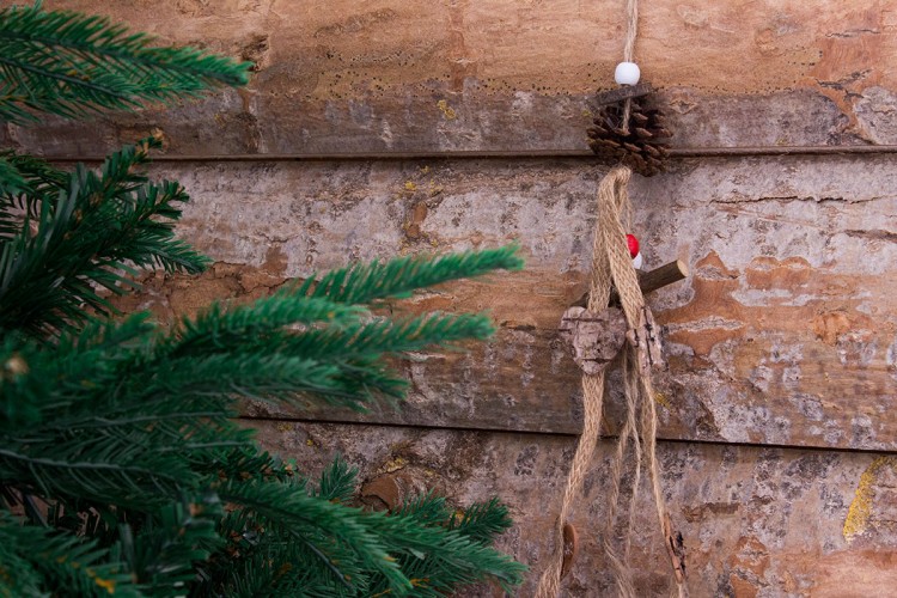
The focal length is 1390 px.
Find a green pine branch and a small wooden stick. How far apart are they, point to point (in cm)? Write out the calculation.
Green pine branch: pixel (407, 275), depth ≈ 68.6 cm
Small wooden stick: pixel (650, 280), depth ≈ 98.1 cm
Offset in the image plane ≈ 16.3 cm
Depth offset = 98.1 − 68.6 = 29.5 cm
Straight-line distance = √(offset in the image plane² + depth offset²) = √(16.3² + 29.5²) = 33.7 cm
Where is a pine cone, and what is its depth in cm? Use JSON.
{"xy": [634, 141], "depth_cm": 100.9}
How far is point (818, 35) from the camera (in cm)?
99.8
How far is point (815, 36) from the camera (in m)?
0.998
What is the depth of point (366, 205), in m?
1.110
